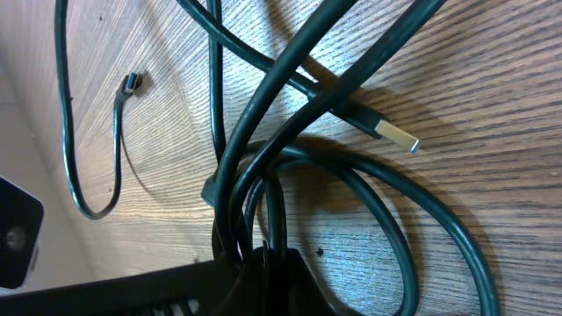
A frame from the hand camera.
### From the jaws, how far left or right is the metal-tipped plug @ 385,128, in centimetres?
right 3.5 centimetres

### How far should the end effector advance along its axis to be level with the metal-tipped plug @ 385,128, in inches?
0.7 inches

